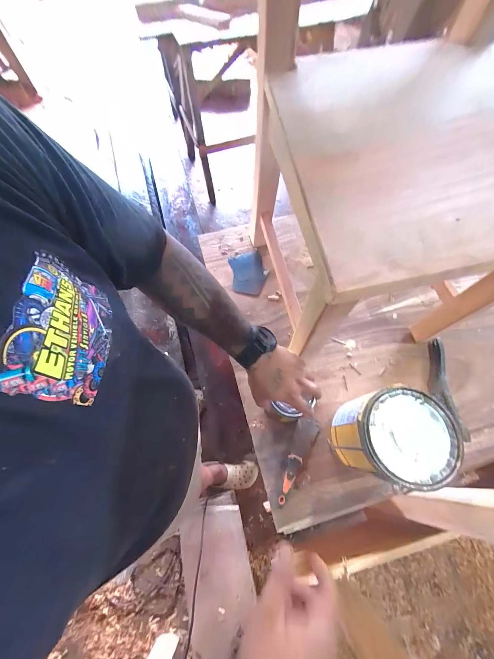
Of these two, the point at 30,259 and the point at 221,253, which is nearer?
the point at 30,259

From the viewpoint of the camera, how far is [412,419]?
1.448 feet

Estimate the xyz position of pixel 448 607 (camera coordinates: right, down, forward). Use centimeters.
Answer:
(86.2, 119.3, 110.6)

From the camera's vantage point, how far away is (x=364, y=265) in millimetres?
275

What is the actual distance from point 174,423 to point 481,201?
486 millimetres

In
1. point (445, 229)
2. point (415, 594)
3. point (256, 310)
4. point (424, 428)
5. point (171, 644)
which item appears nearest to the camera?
point (445, 229)

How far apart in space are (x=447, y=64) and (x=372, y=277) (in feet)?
1.670

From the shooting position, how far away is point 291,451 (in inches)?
23.74

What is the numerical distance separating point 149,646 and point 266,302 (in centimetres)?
142.4

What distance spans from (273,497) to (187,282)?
1.613ft

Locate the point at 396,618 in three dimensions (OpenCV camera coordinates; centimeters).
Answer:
(62.8, 121.3, 108.4)

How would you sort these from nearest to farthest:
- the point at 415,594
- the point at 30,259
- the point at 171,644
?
the point at 30,259, the point at 171,644, the point at 415,594

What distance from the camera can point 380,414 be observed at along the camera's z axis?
0.439m

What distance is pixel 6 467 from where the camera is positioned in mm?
156

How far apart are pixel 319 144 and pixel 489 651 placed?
1.934 m

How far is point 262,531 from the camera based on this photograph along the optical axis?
1.154 meters

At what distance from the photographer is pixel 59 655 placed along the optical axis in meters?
1.007

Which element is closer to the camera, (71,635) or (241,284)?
(241,284)

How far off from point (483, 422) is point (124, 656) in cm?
153.2

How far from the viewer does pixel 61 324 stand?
18.8 cm

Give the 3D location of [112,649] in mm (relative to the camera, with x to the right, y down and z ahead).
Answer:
(-529, 1260, 1015)

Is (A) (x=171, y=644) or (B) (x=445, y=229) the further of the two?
(A) (x=171, y=644)

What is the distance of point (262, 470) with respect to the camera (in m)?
0.590
